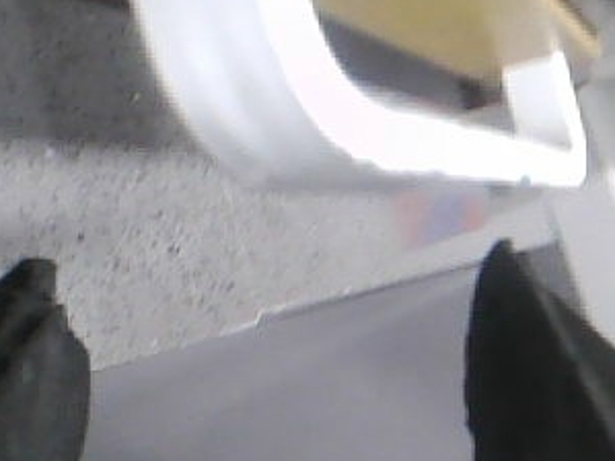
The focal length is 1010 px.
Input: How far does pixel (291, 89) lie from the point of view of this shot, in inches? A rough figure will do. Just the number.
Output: 3
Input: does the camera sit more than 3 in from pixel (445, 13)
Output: yes
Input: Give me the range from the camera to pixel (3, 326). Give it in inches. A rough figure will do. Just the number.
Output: 4
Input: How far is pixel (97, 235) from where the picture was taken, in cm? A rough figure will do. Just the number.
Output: 31
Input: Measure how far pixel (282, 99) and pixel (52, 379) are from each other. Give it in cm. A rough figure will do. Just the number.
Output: 4
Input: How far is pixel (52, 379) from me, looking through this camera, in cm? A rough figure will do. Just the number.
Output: 11
